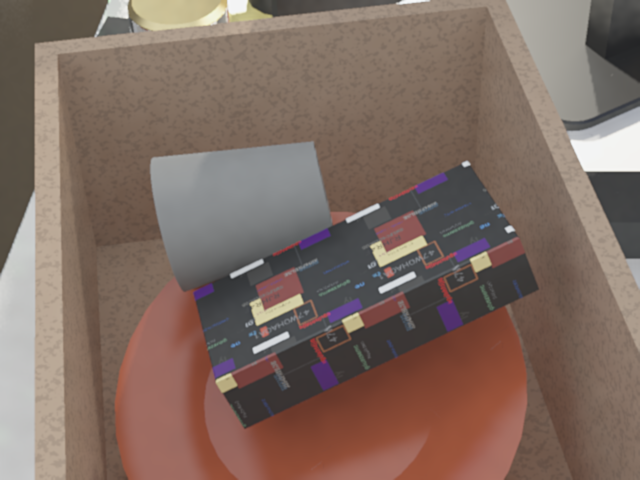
Euclidean distance the box at (361, 294) to the spot at pixel (312, 7) = 28.6 centimeters
range the spot at pixel (524, 217) to the cup at (236, 207) = 19.2 centimeters
the box at (361, 294) camera range = 68.4 centimeters
the spot at pixel (0, 206) / the spot at pixel (165, 393) distance = 76.9 centimeters
